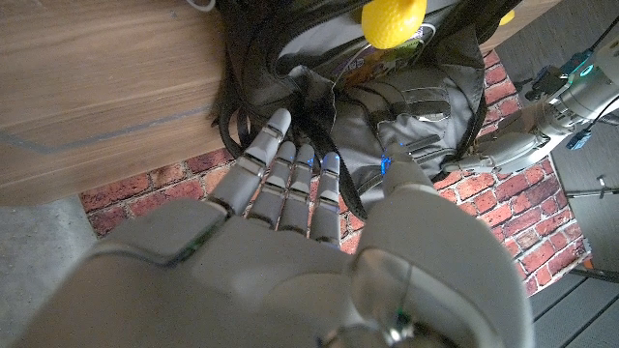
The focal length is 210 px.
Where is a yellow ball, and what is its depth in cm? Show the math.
Location: (392, 17)
Endpoints: (362, 24), (420, 24)
Apparent span = 420 - 362 = 58 px
Real span ~ 5.6 cm
Depth = focal length * real span / apparent span = 210 * 5.6 / 58 = 20.3 cm
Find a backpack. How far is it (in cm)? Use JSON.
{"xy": [297, 49], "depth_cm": 25.9}
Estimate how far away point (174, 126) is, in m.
0.436
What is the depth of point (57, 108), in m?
0.283
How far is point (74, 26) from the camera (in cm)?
20.2
